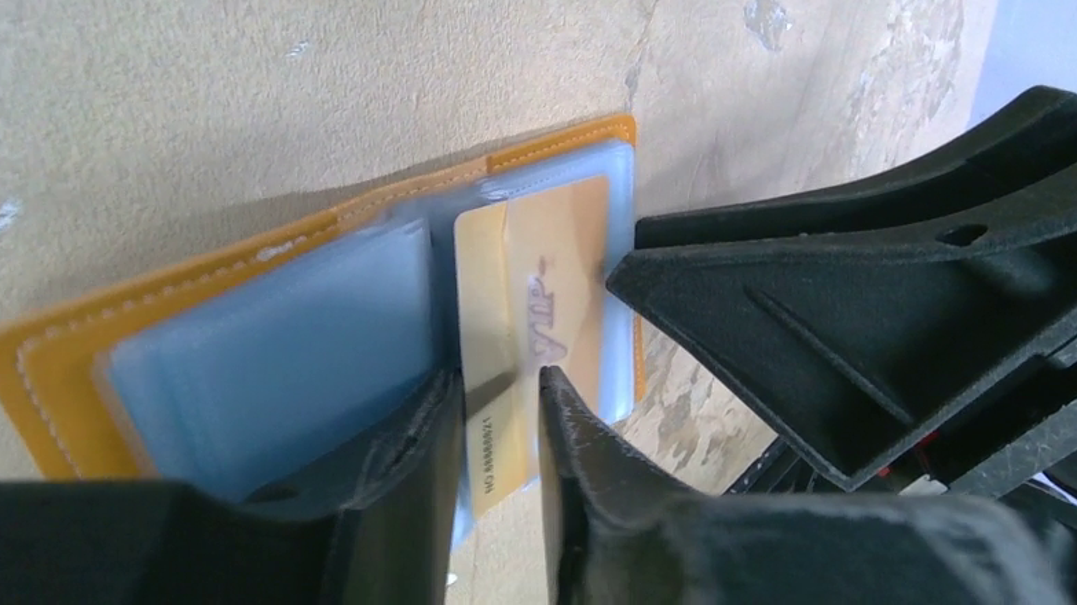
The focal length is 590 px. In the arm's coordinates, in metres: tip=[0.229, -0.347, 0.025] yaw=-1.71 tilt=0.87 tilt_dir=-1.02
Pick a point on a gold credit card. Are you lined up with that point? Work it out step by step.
Gold credit card: pixel (531, 239)
Spot straight below the gripper: (499, 380)
Error right in the image ≈ 0.011 m
Error up in the image ≈ 0.035 m
Image right, in the arm's axes = (cos(yaw), sin(yaw)) = (cos(-1.71), sin(-1.71)) = (-0.139, -0.990)
Image up, in the arm's axes = (-sin(yaw), cos(yaw)) = (0.990, -0.139)
Move = error right · image right + error up · image up = 0.011 · (-0.139, -0.990) + 0.035 · (0.990, -0.139) = (0.033, -0.016) m
New position = tip + move = (0.229, -0.347) + (0.033, -0.016) = (0.262, -0.363) m
Distance to move = √(0.033² + (-0.016)²) = 0.037 m
Lined up (within 0.02 m)? 0.037 ≥ 0.02, so no
